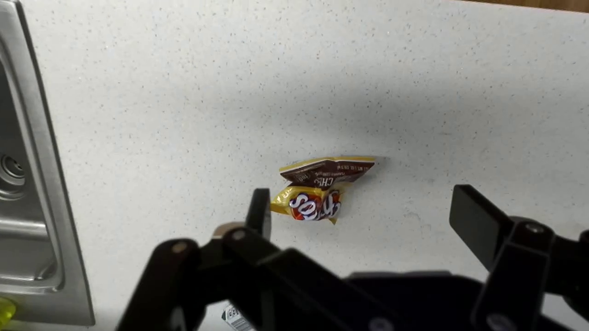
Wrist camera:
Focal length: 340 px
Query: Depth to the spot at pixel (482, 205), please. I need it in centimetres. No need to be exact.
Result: 13 centimetres.
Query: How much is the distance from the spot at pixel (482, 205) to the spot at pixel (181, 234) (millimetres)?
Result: 488 millimetres.
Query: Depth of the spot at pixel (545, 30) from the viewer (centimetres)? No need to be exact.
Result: 40 centimetres.
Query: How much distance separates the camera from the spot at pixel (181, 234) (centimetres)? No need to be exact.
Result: 54 centimetres.
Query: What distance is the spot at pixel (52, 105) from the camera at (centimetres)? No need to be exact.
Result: 45 centimetres.
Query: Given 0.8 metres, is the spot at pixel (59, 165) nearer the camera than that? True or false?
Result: True.
